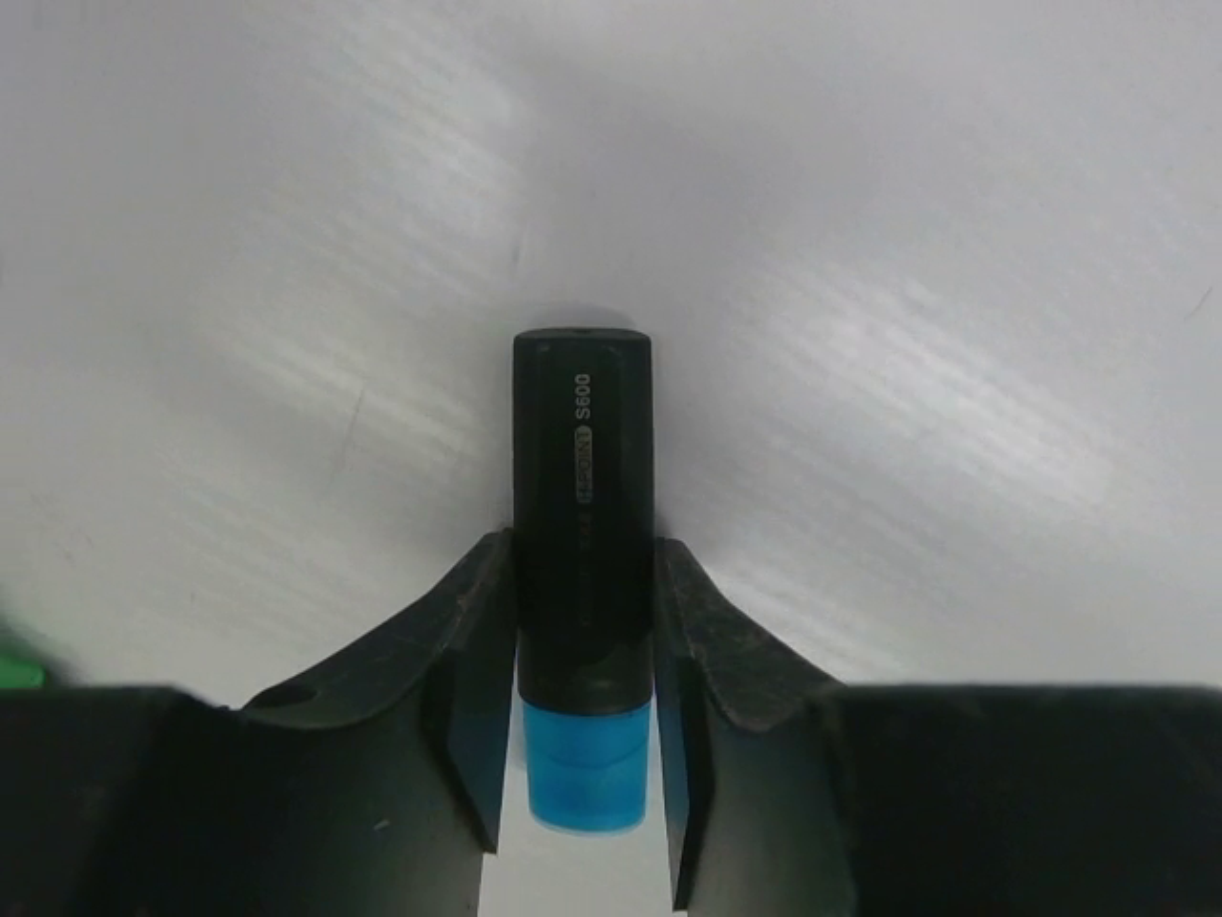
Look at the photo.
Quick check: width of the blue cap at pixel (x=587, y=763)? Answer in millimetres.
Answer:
roughly 23 mm
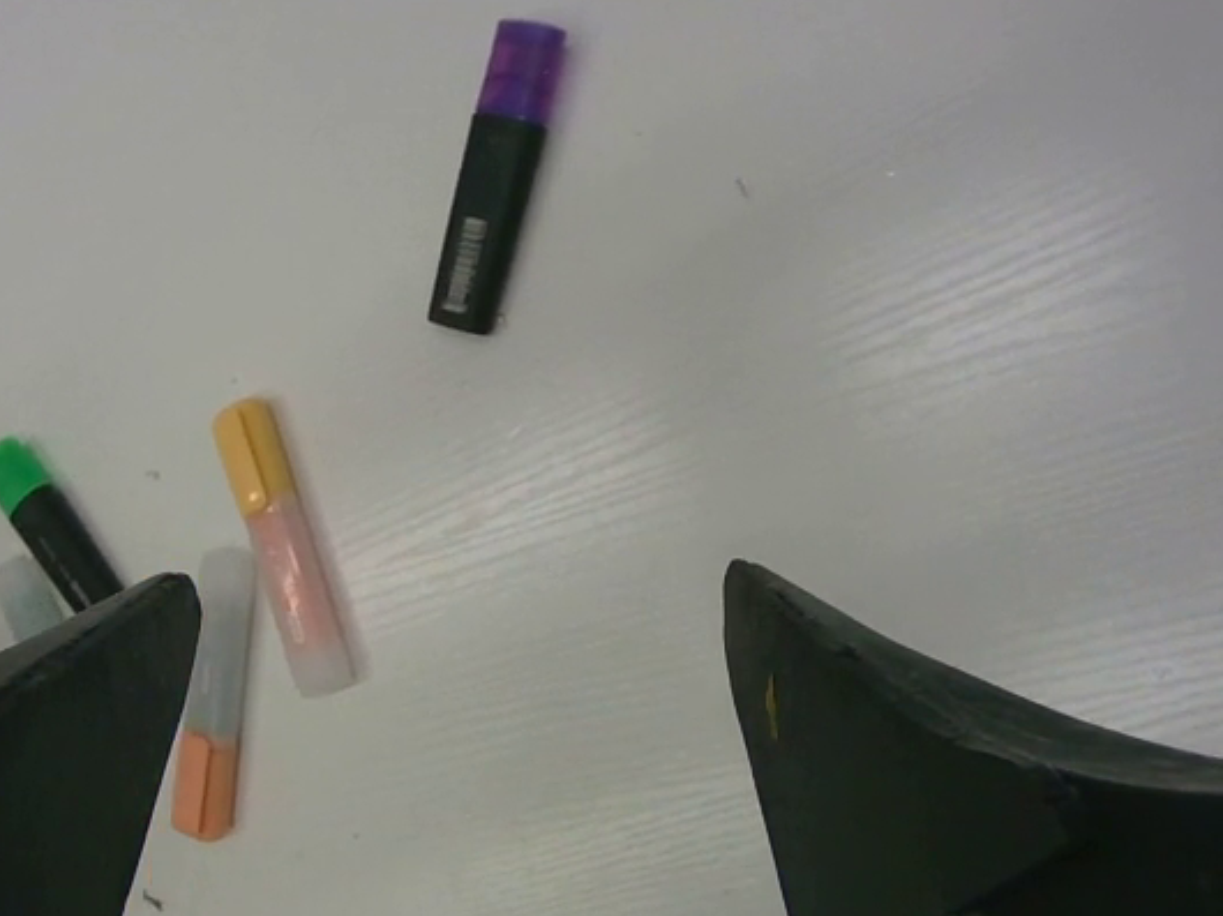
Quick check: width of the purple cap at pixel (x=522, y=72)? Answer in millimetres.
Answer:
roughly 23 mm
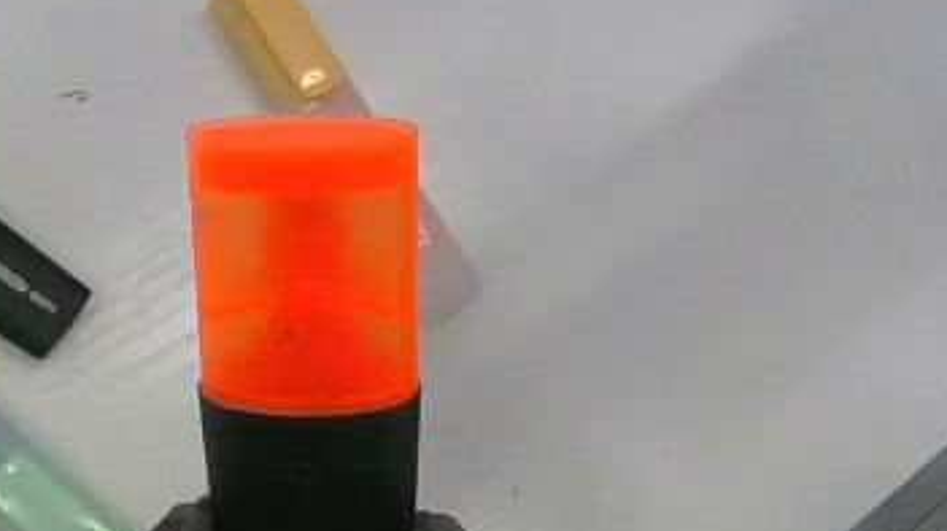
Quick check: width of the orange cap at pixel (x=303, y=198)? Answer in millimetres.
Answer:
roughly 25 mm
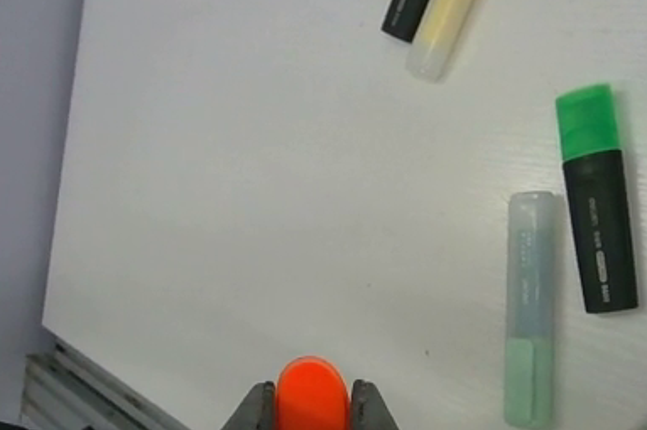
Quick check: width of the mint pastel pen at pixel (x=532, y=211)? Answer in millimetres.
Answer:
roughly 22 mm
